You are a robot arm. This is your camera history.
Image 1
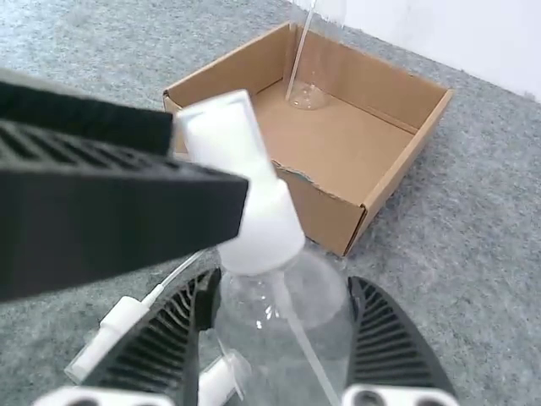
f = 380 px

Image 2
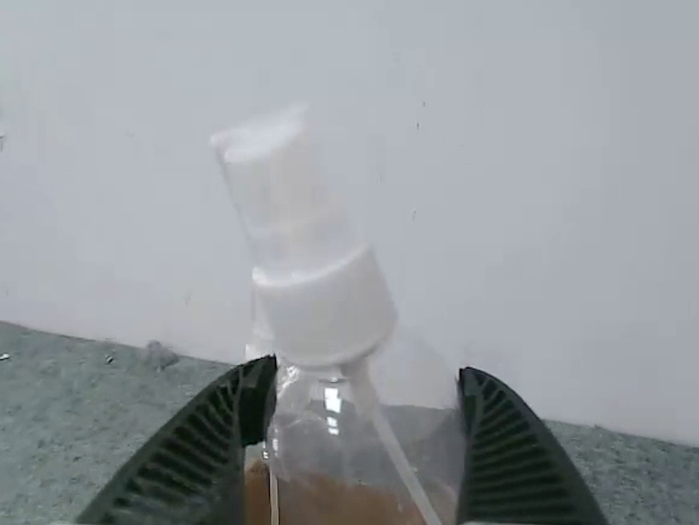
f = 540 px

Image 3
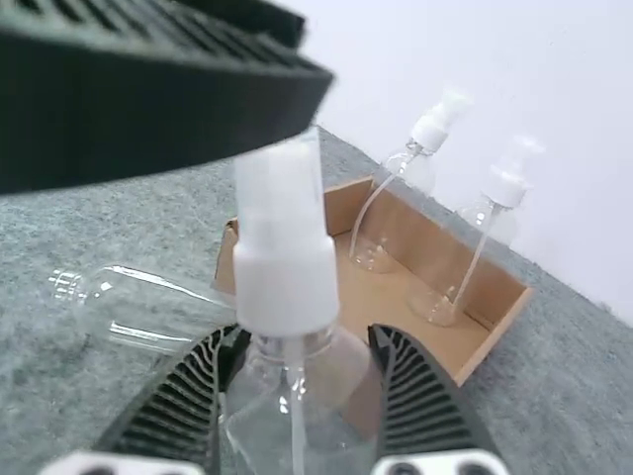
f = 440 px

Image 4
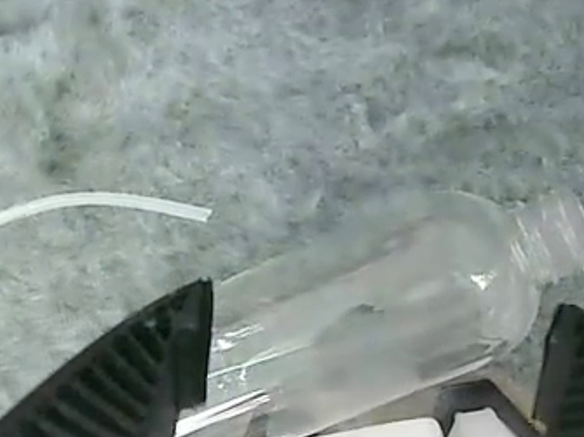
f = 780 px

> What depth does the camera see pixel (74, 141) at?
8.2 in.
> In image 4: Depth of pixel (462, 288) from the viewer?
8.5 in.
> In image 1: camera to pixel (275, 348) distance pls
4.7 in.
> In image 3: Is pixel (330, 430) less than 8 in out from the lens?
Yes.
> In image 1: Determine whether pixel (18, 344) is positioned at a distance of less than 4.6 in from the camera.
No.
